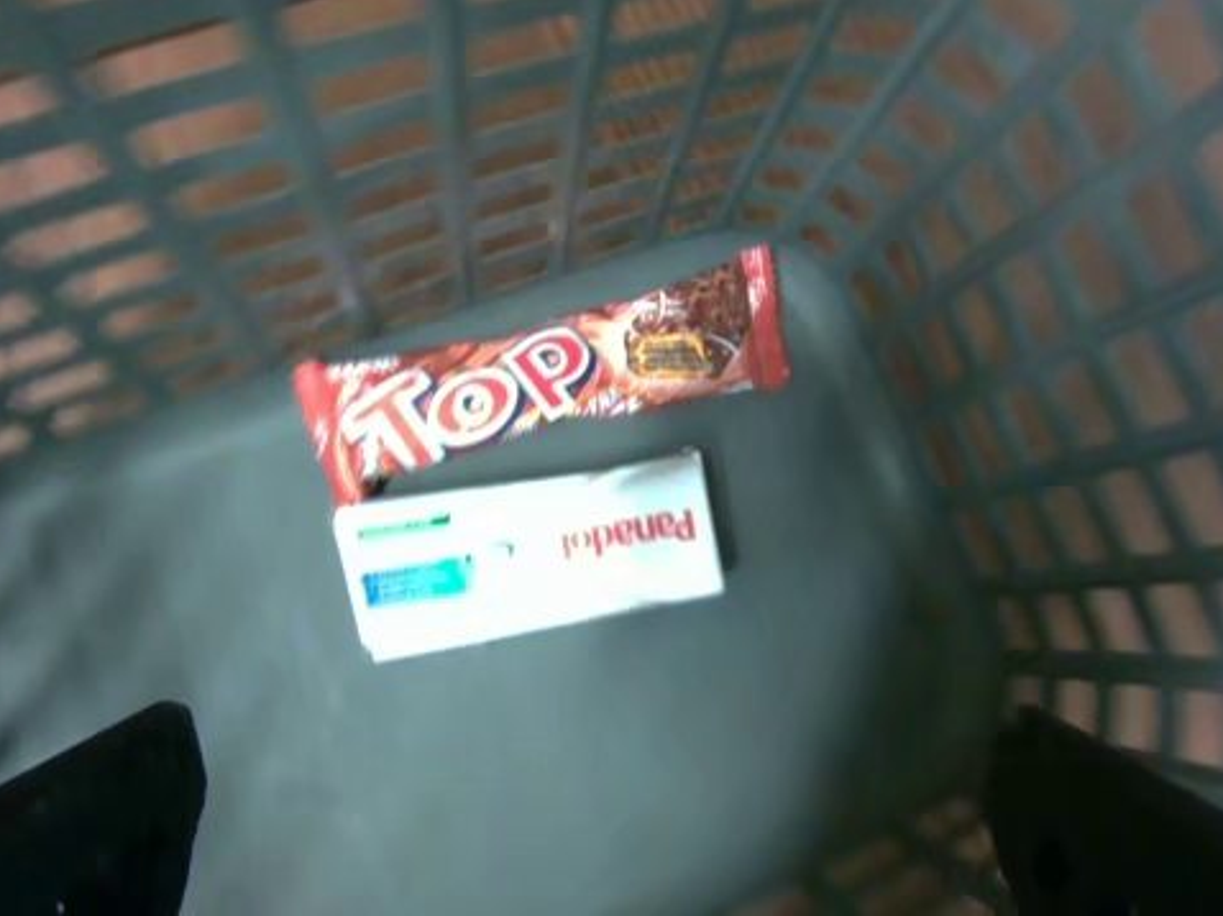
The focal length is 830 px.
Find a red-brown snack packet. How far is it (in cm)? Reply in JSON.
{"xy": [681, 344], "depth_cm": 31.0}
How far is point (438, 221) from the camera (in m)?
0.242
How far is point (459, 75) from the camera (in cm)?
18.7
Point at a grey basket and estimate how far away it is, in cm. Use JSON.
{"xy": [124, 198], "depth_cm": 18.1}
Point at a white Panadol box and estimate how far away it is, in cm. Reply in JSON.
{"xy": [495, 561], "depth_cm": 27.6}
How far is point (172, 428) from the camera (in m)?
0.289
